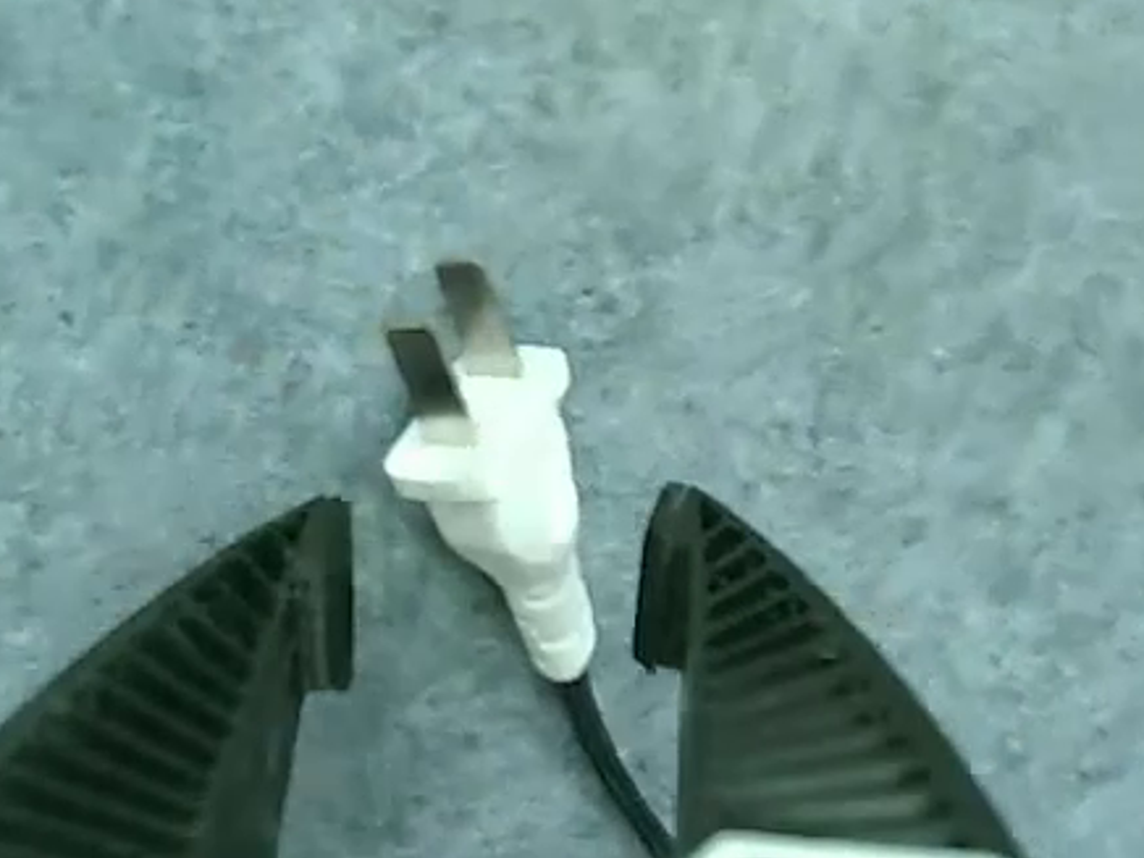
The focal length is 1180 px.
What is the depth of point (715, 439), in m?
0.158
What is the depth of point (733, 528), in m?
0.116
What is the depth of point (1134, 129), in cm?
16.2
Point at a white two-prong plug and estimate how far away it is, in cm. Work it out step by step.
Pixel: (481, 455)
Opposite edges: (395, 483), (570, 465)
Span in pixels = sqrt((570 - 395)^2 + (483 - 465)^2) = 176 px
True span: about 2.2 cm
Depth = focal length * true span / span in pixels = 1180 * 2.2 / 176 = 14.8 cm
